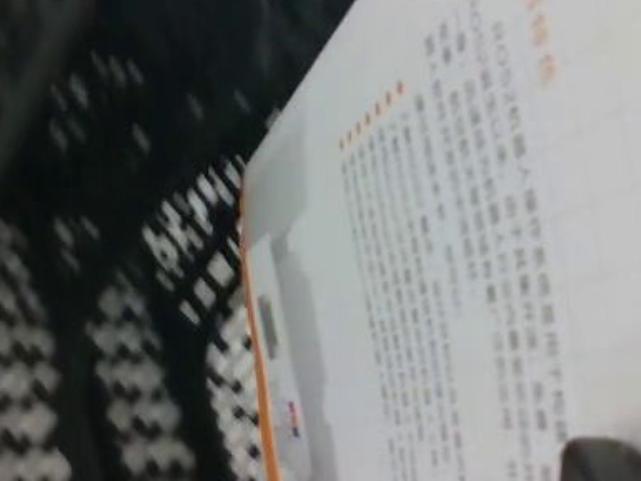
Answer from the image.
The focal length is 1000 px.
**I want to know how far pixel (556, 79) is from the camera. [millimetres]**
roughly 119 millimetres

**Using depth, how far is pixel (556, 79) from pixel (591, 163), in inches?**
roughly 0.5 inches

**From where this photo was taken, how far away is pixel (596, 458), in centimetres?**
roughly 10.4 centimetres

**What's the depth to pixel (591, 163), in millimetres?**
roughly 114 millimetres

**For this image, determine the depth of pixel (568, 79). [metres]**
roughly 0.117 metres

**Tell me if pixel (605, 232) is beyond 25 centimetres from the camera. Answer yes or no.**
no

